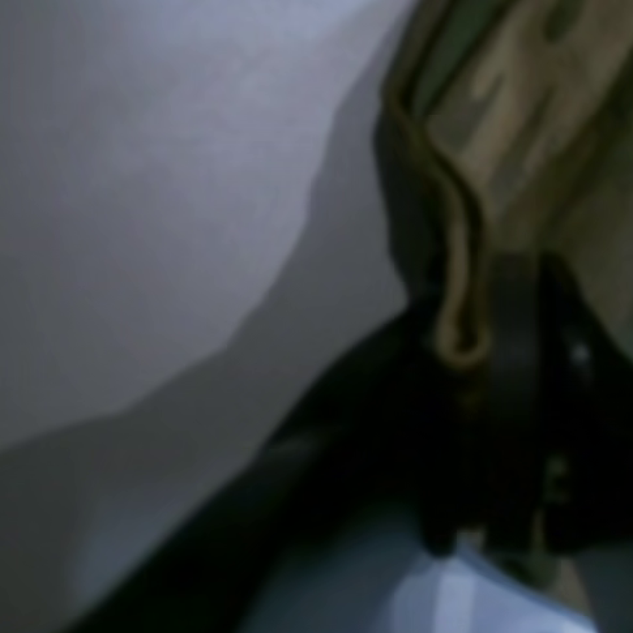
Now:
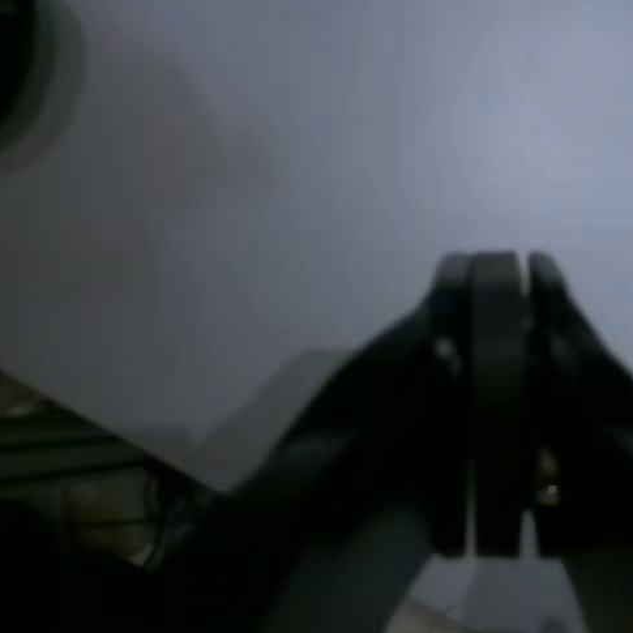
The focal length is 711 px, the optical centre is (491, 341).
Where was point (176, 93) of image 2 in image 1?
out of view
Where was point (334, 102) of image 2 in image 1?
out of view
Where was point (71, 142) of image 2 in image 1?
out of view
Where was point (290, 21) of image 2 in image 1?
out of view
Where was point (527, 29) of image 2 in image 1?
out of view
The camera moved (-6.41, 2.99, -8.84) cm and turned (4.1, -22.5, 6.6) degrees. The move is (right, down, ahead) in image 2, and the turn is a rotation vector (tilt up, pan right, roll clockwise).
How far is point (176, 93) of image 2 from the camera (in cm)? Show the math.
In image 1: out of view, so can't triangulate
Estimated depth ≈ 22.8 cm
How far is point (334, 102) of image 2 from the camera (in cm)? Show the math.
In image 1: out of view, so can't triangulate
Estimated depth ≈ 22.0 cm
